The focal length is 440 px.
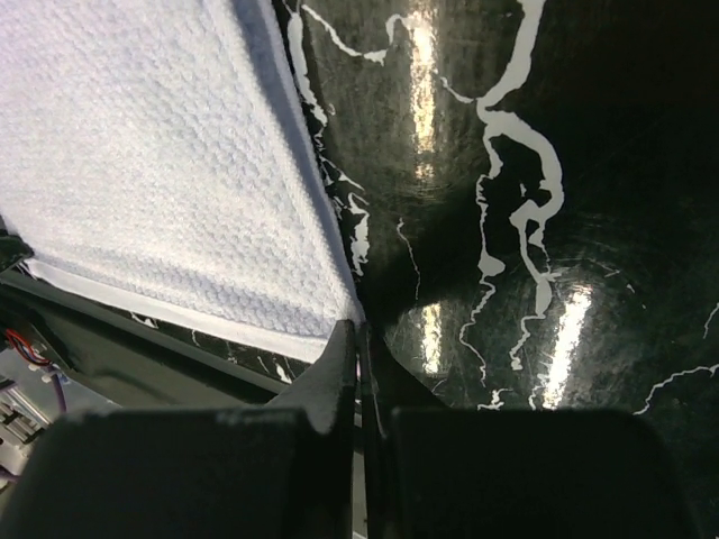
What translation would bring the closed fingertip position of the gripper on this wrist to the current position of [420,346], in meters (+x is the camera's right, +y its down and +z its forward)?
(0.022, 0.006, 0.005)

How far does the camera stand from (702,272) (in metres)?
0.093

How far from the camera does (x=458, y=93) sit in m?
0.094

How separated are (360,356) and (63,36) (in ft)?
0.457

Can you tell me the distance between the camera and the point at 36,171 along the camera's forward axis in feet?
0.682

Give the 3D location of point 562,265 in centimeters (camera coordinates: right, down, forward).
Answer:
(4.9, -0.2, 10.8)

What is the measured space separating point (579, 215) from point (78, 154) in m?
0.190

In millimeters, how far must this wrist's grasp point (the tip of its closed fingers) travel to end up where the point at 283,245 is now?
39

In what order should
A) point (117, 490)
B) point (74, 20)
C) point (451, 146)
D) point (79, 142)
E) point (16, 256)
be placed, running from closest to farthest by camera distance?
point (117, 490)
point (451, 146)
point (74, 20)
point (79, 142)
point (16, 256)

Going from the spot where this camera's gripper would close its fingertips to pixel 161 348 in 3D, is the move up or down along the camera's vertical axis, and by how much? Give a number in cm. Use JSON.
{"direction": "down", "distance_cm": 3.0}

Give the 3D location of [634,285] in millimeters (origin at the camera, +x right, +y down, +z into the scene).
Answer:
(63, 3, 102)

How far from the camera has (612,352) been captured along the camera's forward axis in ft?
0.383

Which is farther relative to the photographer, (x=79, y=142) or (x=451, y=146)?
(x=79, y=142)

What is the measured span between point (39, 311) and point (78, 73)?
281mm

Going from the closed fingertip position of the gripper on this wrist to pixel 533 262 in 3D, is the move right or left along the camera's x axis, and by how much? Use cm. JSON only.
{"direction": "right", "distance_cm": 4.5}

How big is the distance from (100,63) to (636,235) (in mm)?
162

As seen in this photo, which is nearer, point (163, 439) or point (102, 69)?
point (163, 439)

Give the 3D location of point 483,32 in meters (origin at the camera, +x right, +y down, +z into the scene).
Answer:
(0.023, -0.047, 0.085)

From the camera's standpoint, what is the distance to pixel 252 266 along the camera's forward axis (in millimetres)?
166

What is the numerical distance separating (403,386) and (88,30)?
141 mm

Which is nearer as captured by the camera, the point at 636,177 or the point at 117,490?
the point at 117,490

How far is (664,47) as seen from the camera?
0.073 meters

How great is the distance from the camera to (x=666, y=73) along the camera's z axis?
75 millimetres

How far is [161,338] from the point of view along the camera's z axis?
0.277m

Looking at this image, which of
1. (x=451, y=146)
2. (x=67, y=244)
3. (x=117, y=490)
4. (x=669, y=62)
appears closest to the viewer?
(x=117, y=490)

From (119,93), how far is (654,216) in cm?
15.9

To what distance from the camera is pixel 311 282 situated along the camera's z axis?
0.508ft
